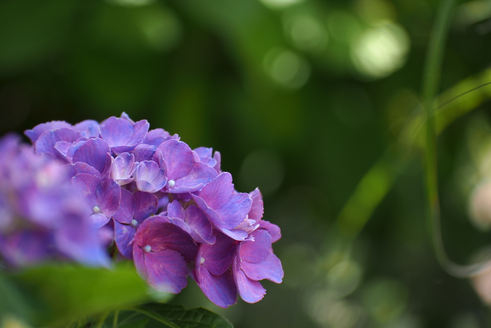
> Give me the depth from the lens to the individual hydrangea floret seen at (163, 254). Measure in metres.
The individual hydrangea floret seen at (163, 254) sits about 0.310 metres away.
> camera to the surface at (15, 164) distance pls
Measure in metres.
I'd estimate 0.241 metres.
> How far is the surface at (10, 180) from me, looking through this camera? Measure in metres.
It's about 0.237 metres away.
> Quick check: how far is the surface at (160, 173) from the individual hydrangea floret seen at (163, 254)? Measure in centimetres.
Close to 4.1 centimetres.
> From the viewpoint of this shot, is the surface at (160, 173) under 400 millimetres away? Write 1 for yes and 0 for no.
1
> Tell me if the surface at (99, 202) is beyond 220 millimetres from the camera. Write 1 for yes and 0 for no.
1
